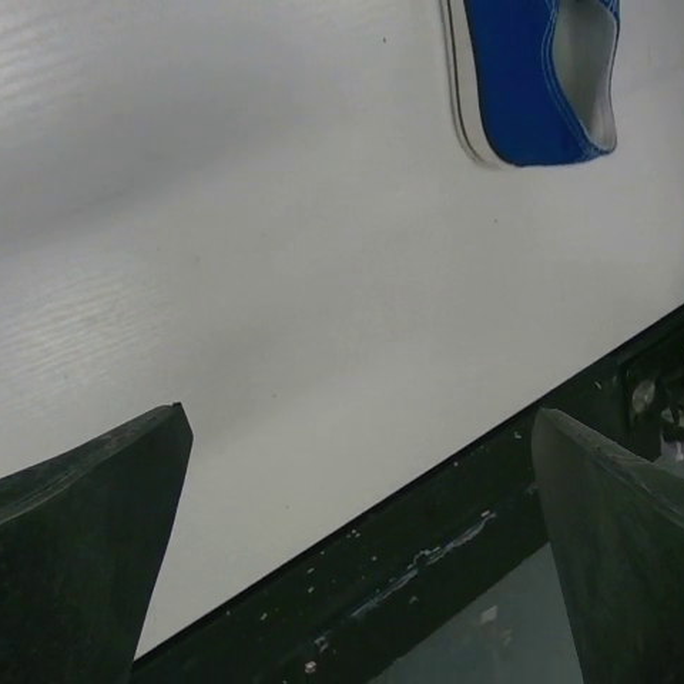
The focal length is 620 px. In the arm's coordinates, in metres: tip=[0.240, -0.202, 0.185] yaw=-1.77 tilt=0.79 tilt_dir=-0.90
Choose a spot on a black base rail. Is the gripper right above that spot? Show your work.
Black base rail: at (455, 499)
Going straight down, the gripper lands at: (172, 284)
Gap right in the picture ≈ 0.185 m
Gap up in the picture ≈ -0.182 m
Picture right, in the arm's axes = (cos(yaw), sin(yaw)) = (cos(-1.77), sin(-1.77)) = (-0.198, -0.980)
Picture up, in the arm's axes = (-sin(yaw), cos(yaw)) = (0.980, -0.198)
Move = gap right × picture right + gap up × picture up = 0.185 × (-0.198, -0.980) + (-0.182) × (0.980, -0.198) = (-0.215, -0.145) m
Target = tip + move = (0.240, -0.202) + (-0.215, -0.145) = (0.025, -0.347) m
Length of the move = √((-0.215)² + (-0.145)²) = 0.259 m
Lined up (within 0.02 m)? 0.259 ≥ 0.02, so no
